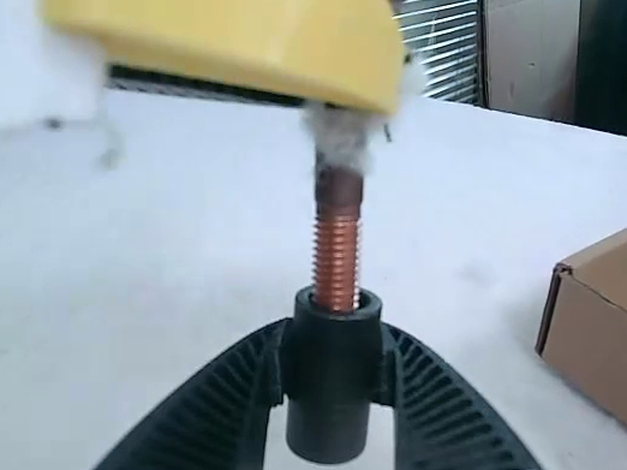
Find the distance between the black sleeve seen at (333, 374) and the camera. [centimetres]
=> Approximately 12 cm.
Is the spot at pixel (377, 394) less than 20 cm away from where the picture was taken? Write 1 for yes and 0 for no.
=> 1
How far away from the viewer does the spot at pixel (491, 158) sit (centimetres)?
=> Roughly 35 cm.
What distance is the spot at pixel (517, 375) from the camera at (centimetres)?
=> Roughly 20 cm from the viewpoint.
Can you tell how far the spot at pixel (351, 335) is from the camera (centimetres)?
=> 11 cm, roughly.
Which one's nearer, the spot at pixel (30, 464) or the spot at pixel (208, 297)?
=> The spot at pixel (30, 464), I think.
